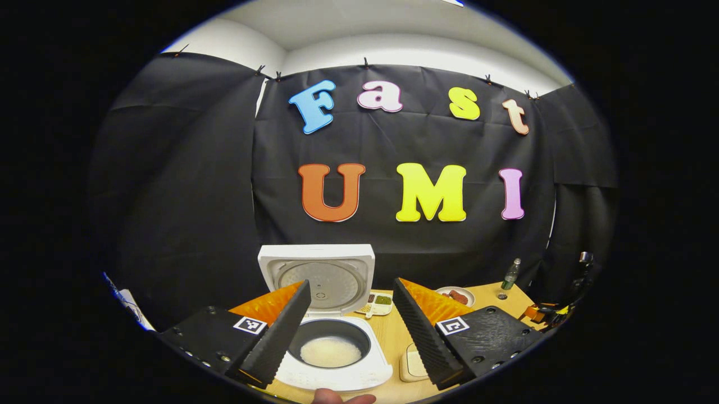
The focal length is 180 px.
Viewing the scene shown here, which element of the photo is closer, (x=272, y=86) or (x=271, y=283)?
(x=271, y=283)

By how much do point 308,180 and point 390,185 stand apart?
0.371m

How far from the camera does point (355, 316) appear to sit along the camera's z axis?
50.8 cm

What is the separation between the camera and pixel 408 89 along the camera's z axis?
0.687m

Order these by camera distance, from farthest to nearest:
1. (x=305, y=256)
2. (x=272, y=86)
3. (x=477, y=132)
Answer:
(x=272, y=86) → (x=477, y=132) → (x=305, y=256)

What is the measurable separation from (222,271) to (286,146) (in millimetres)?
729

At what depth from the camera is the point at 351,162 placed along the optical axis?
0.773 m

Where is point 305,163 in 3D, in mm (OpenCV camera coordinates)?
(-247, -212, 791)

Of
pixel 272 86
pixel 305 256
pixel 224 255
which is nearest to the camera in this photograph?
pixel 305 256

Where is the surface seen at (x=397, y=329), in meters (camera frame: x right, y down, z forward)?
(0.123, 0.450, 0.420)

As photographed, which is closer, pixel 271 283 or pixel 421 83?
pixel 271 283

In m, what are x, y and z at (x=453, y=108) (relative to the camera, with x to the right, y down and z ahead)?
(0.453, -0.523, 0.659)

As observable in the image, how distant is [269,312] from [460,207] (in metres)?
0.819

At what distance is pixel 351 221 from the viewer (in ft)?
2.587

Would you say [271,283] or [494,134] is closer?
[271,283]

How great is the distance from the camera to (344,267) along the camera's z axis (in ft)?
1.032

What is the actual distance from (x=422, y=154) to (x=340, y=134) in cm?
38.3

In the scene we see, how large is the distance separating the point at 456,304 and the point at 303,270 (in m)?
0.284

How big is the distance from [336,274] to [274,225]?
2.038 feet

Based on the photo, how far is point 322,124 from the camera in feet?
2.505

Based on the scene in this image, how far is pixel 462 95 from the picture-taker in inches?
24.85

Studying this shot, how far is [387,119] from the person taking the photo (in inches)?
28.57

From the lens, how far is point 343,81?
0.715m
